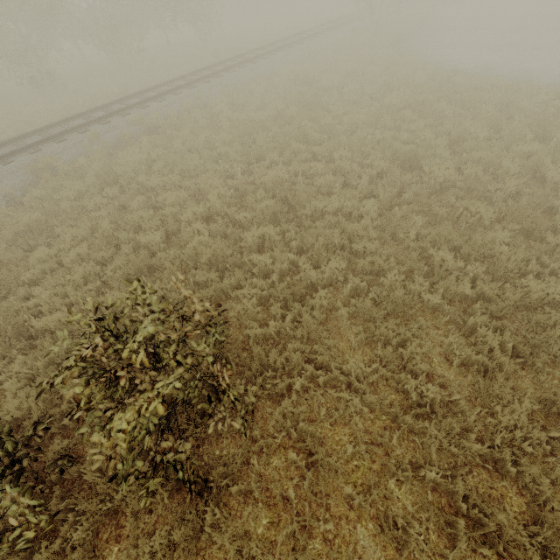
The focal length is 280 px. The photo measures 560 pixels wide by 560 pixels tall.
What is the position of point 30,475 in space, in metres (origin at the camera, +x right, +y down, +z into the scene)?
(-3.63, 2.85, 4.07)

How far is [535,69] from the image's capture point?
44.4 ft

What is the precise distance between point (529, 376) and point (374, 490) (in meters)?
3.01

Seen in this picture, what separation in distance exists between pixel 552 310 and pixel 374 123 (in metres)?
8.15

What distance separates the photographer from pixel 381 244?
6457mm

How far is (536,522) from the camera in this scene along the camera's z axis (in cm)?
321

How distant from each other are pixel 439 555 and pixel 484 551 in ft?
1.51

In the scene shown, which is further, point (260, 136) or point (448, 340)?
point (260, 136)

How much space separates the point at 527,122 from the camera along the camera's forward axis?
901cm

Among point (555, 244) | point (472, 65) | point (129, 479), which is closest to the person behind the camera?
point (129, 479)

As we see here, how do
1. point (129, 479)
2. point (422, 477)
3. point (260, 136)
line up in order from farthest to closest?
1. point (260, 136)
2. point (422, 477)
3. point (129, 479)

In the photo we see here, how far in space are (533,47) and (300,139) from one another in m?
17.4

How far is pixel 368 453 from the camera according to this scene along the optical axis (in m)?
3.84

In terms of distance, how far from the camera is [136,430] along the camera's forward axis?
9.49 feet

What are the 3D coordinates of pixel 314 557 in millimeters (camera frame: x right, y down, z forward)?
(378, 3035, 3059)

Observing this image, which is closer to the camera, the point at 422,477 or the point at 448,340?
the point at 422,477

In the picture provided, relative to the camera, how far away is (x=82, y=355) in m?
2.71

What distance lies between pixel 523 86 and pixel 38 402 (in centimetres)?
1776

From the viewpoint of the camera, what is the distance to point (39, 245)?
7457 mm

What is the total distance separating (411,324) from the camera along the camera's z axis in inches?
192

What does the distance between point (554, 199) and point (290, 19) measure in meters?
34.1

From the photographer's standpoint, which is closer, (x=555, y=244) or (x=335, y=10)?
(x=555, y=244)

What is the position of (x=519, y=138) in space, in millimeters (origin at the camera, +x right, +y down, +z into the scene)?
(7479, -4416, 8750)
